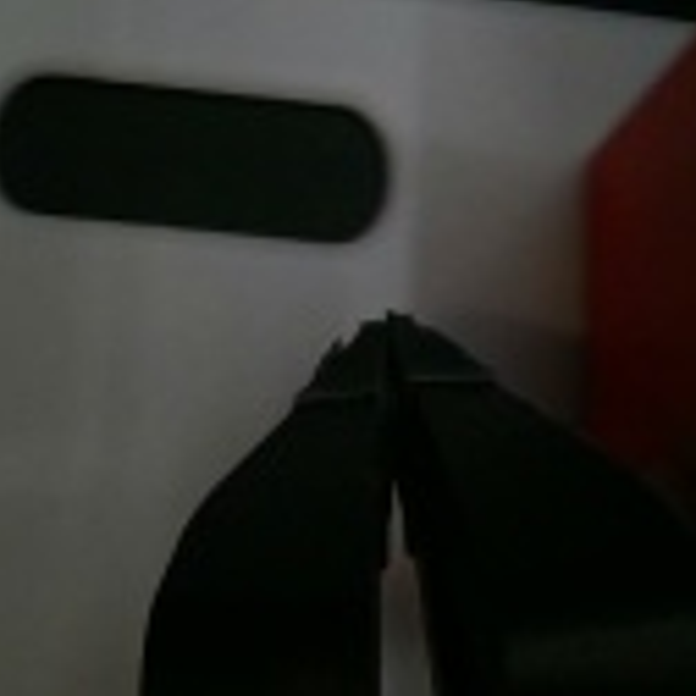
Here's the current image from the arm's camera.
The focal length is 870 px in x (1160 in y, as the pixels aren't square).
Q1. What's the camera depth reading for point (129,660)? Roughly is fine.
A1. 177 mm

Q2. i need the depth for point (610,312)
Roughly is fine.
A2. 173 mm

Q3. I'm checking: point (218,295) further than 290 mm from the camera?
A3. No

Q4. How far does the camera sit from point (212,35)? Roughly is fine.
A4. 186 mm

